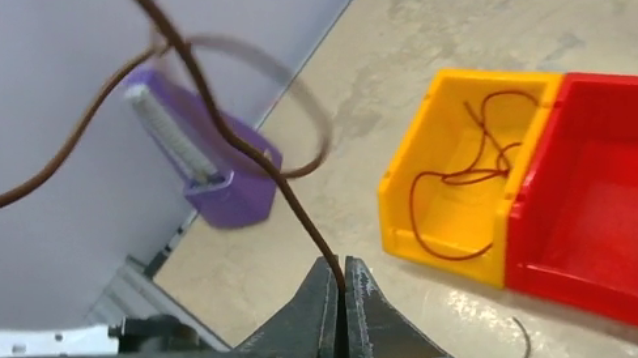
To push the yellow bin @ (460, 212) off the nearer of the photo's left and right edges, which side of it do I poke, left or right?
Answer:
Left
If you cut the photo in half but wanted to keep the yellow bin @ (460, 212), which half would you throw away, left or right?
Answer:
Left
